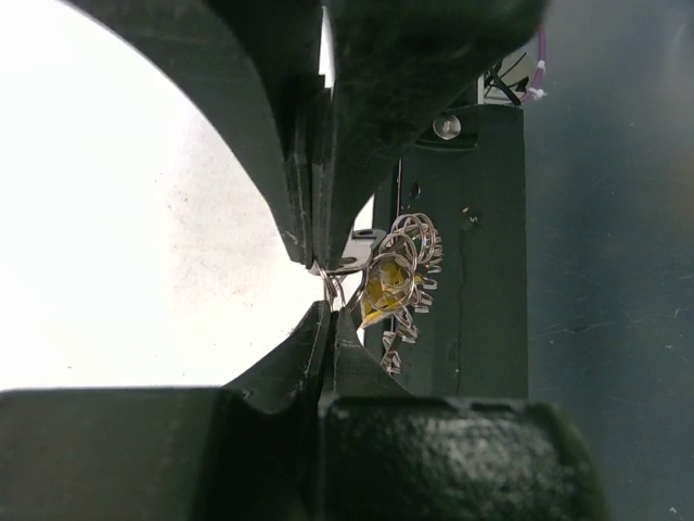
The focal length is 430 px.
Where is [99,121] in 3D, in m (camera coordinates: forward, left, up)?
(0.449, 0.261, 0.154)

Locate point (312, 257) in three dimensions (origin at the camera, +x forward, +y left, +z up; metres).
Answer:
(0.137, 0.010, 0.002)

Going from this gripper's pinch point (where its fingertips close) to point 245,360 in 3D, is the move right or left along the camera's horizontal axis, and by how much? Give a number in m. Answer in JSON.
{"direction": "left", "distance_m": 0.089}

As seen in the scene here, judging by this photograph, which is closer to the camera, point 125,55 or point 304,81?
point 304,81

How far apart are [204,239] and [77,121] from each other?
0.193 meters

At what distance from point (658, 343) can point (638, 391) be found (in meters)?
0.054

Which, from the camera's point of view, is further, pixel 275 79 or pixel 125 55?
pixel 125 55

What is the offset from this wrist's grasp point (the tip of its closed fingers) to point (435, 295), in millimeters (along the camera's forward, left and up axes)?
(272, -94, -13)

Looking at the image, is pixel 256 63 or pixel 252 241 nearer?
pixel 256 63

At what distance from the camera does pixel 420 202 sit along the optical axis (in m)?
0.444

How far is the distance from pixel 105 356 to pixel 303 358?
0.378 meters

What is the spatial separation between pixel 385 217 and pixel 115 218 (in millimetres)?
274

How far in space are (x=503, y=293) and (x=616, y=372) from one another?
133mm

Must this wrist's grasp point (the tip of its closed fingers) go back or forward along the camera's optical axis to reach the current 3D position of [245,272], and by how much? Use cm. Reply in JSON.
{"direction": "forward", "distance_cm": 27.1}

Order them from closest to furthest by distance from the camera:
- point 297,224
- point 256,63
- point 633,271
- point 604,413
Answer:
point 256,63
point 297,224
point 604,413
point 633,271

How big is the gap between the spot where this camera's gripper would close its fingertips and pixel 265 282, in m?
0.280

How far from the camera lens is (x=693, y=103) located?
48.3 centimetres

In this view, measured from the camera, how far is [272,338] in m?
0.408

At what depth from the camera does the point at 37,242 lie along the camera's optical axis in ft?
1.373

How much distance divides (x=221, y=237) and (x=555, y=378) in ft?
1.165

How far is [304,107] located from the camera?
0.291 feet

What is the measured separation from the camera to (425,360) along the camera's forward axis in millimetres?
406

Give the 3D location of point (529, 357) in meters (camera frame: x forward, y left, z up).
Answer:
(0.412, -0.180, -0.090)

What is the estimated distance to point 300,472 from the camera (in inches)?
2.44

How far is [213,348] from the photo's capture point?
0.403 m

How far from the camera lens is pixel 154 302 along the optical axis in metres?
0.411

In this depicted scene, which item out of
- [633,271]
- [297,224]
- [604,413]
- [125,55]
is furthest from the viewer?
[125,55]
